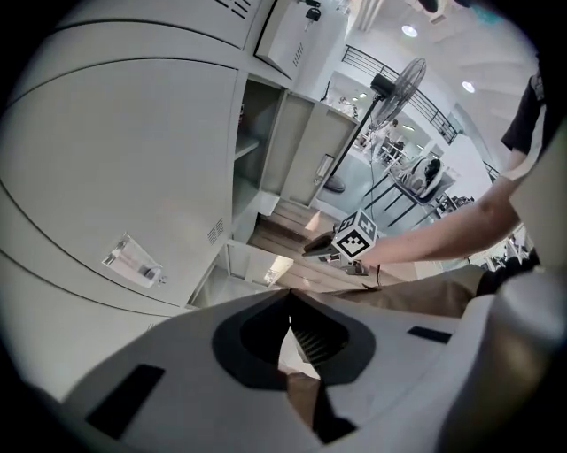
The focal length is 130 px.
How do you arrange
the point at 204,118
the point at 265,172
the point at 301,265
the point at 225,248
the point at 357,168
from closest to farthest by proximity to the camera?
the point at 204,118 < the point at 225,248 < the point at 265,172 < the point at 301,265 < the point at 357,168

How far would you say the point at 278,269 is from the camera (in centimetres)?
54.8

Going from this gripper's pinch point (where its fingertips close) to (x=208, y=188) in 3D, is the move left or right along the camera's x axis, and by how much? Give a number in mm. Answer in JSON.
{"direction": "left", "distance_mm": 153}

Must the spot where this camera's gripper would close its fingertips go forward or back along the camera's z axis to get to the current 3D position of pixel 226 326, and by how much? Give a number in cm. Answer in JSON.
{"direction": "back", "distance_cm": 5.6}

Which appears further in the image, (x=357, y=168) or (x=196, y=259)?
(x=357, y=168)

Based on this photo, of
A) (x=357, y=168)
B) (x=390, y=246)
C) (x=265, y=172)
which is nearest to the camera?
(x=390, y=246)

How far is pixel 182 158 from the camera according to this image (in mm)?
134

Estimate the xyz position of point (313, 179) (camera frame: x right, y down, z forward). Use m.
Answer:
(0.111, -0.193, 0.534)

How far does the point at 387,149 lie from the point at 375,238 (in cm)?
491.4

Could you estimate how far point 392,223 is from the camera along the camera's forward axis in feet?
4.096

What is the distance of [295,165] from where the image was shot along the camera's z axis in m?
0.503

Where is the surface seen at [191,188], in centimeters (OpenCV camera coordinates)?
(-14.8, -5.7, 18.0)

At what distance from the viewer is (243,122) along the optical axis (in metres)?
0.429

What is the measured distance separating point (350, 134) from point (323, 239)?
1.199 ft

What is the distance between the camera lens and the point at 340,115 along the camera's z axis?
1.100 feet

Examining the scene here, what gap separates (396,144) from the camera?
309.2 cm

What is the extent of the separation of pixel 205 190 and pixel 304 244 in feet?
2.848

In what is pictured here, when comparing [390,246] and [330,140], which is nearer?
[390,246]

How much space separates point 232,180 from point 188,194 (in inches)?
5.66

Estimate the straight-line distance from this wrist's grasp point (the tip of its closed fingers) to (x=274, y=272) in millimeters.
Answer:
509

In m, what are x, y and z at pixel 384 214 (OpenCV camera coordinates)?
(1.195, -0.134, 1.428)

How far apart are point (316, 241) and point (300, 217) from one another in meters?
0.662

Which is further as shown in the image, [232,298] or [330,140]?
[232,298]

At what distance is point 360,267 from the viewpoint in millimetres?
312

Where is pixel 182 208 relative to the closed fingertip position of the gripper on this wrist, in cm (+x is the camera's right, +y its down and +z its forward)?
(-16.9, -8.0, 6.8)

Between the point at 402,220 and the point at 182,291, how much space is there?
2.276m

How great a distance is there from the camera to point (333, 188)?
1.274 meters
